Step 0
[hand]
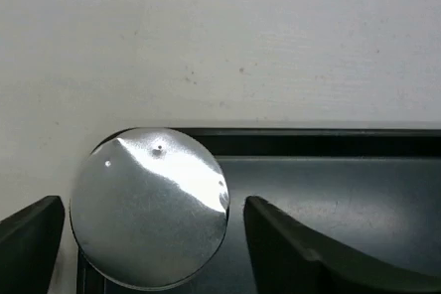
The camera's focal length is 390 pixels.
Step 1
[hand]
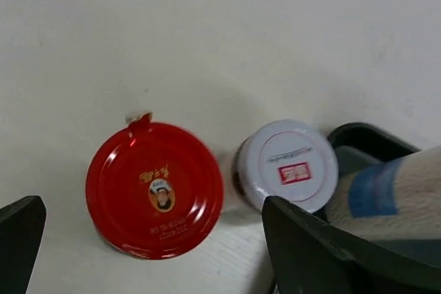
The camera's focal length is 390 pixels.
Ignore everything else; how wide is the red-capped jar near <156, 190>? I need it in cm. 6.5
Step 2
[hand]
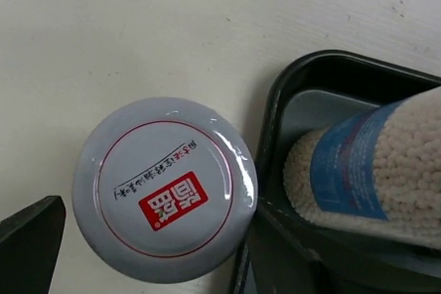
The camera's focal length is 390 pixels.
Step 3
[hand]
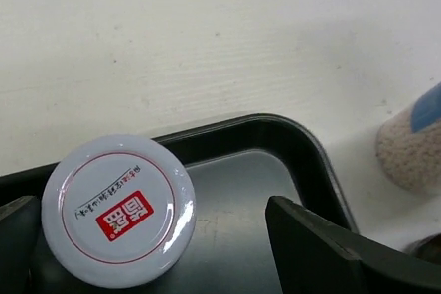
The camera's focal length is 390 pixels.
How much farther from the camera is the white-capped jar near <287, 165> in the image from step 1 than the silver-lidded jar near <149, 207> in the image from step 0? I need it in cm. 10.1
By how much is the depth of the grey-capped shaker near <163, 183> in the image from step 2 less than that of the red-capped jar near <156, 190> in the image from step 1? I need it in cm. 5.6
